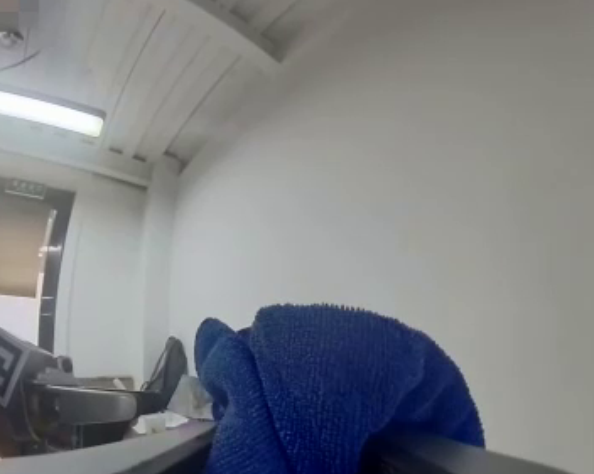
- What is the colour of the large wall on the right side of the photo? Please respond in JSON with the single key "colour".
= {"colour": "white"}
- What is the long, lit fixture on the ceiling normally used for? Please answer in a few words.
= Lighting the room
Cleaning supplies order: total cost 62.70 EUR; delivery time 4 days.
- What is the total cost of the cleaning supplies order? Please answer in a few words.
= 62.70 EUR
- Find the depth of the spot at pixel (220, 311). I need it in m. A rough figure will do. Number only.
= 1.2
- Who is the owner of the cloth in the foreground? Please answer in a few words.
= Cannot be determined from the photo
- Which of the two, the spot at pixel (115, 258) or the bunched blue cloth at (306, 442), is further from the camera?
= spot at pixel (115, 258)
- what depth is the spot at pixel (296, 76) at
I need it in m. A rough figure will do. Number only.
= 1.2
